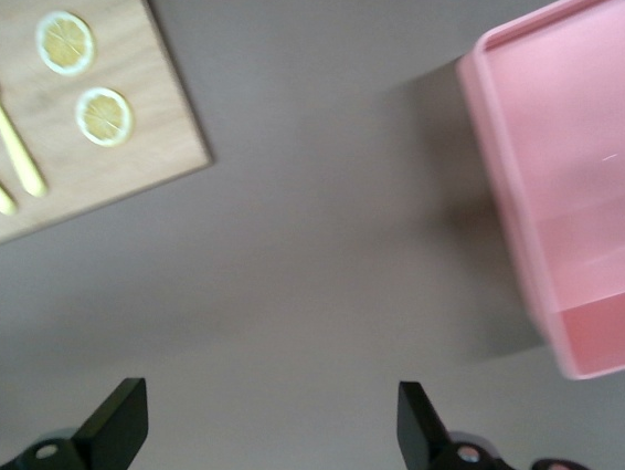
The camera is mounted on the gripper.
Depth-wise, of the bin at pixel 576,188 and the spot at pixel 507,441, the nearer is the bin at pixel 576,188.
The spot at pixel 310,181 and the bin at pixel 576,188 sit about 28 cm from each other.
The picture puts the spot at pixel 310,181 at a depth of 46 cm.
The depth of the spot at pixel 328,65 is 43 cm.
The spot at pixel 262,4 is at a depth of 42 cm.
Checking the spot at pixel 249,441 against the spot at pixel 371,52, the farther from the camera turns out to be the spot at pixel 249,441.
